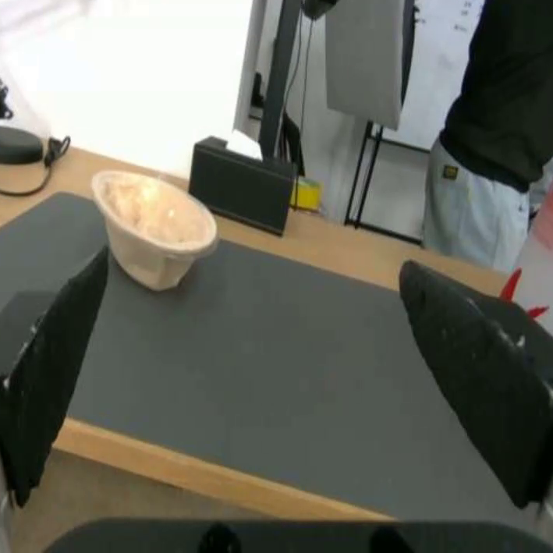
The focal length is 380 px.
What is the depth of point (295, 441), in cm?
33.6
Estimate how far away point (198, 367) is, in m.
0.382
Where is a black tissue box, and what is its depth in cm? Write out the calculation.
Position in the image: (242, 189)
Opposite edges: (192, 167), (289, 201)
Apparent size = √((289 - 192)² + (201 - 167)²) = 103 px
Real size ≈ 19.3 cm
Distance = focal length · real size / apparent size = 380 · 19.3 / 103 = 71.2 cm
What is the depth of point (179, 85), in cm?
86.2
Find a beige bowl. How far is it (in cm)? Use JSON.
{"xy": [162, 251], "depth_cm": 41.2}
